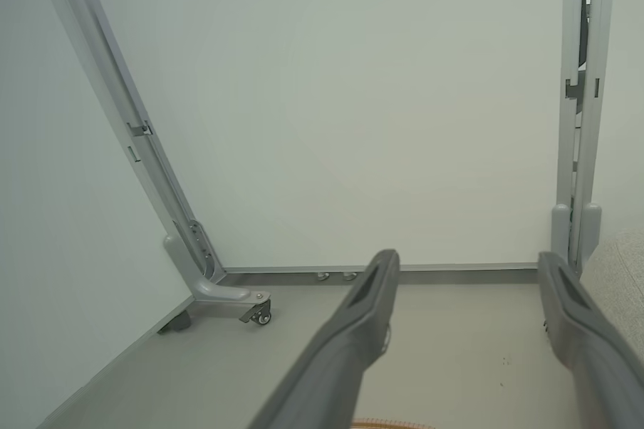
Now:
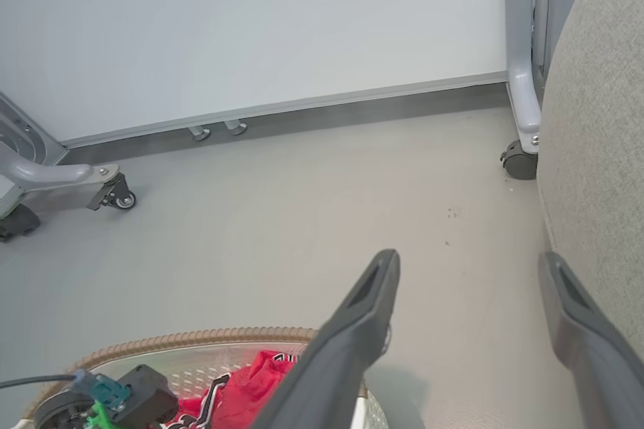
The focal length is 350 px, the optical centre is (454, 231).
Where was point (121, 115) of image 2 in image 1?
[277, 258]
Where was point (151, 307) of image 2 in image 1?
hidden
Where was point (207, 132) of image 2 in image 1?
[327, 275]
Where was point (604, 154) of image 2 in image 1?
hidden
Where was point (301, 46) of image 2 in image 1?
[414, 235]
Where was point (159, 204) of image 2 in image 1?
[286, 324]
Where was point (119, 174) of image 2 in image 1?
[268, 300]
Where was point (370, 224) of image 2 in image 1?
[444, 363]
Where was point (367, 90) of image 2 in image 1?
[450, 265]
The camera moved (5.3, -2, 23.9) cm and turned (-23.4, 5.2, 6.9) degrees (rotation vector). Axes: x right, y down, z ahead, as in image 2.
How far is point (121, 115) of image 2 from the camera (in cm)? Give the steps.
Same point in image 1: (277, 258)
Lens distortion: too large to triangulate
Depth by eye: about 64.9 cm
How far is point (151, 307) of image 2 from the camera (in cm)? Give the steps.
Same point in image 1: hidden, so can't triangulate
Depth by eye: about 50.3 cm
